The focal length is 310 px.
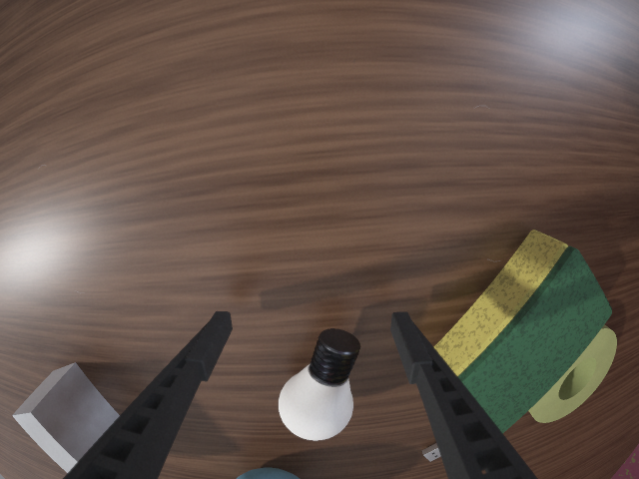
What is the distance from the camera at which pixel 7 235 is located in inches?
4.50

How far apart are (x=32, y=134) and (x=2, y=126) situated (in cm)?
3.2

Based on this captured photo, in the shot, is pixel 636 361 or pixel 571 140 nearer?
pixel 571 140

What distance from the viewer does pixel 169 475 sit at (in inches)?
6.63

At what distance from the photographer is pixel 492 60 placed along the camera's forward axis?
9.9 cm

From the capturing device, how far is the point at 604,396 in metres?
0.164

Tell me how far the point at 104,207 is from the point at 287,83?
0.093m

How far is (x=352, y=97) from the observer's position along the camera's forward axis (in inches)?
4.10

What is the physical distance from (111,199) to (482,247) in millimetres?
161

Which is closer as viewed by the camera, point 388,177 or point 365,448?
point 388,177

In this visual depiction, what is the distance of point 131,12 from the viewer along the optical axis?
8.9 centimetres

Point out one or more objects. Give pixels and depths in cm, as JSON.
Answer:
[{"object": "bulb", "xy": [321, 388], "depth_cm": 10.9}, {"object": "block", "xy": [66, 415], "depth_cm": 11.2}, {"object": "sponge", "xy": [526, 328], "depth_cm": 9.7}]

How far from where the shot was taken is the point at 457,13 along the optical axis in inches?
3.68

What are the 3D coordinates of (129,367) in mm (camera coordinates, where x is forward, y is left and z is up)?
(137, 103, -70)

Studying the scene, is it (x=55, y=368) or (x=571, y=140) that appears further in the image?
(x=55, y=368)

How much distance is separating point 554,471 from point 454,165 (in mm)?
350

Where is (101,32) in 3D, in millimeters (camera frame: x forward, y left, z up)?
(90, 95, 90)

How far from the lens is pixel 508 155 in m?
0.110
